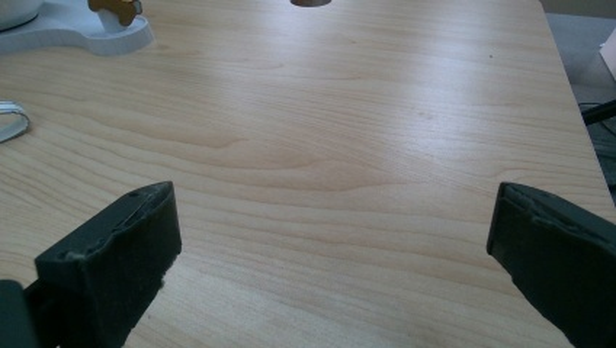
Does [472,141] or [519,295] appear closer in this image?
[519,295]

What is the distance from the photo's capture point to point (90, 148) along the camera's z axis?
7.67 inches

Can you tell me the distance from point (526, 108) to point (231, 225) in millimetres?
208

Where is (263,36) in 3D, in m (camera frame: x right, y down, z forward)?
(-0.042, -0.133, 0.306)

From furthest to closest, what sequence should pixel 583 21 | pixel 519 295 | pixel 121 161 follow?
pixel 583 21
pixel 121 161
pixel 519 295

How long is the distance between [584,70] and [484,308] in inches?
77.16

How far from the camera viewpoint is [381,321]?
120mm

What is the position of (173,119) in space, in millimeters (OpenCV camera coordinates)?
(-91, -37, 214)

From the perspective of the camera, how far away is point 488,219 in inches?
5.96

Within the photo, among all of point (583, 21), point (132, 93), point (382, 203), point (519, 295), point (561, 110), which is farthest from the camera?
point (583, 21)

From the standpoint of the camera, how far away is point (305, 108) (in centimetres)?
22.0

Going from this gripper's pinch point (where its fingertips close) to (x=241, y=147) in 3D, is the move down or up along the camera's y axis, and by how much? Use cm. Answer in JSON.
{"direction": "up", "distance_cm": 2.3}

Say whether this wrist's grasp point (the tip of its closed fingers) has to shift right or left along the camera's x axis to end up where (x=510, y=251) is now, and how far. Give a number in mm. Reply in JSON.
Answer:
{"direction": "right", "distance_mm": 41}

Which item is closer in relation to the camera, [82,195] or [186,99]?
[82,195]

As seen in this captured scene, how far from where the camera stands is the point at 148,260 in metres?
0.072

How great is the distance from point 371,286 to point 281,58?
8.28 inches

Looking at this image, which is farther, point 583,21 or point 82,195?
point 583,21

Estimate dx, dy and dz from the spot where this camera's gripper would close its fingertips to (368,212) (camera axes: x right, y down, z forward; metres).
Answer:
(0.021, 0.013, 0.044)

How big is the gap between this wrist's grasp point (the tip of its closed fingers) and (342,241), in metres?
0.041

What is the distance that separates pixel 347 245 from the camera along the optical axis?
14.3 centimetres

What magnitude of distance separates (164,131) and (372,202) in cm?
14.0

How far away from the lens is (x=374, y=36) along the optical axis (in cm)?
30.0

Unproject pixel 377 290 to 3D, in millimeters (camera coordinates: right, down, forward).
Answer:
(28, 48, 128)

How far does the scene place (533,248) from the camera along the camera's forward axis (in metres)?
0.070

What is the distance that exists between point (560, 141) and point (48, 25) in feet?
1.440

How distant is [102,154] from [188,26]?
197mm

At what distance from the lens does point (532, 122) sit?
203 mm
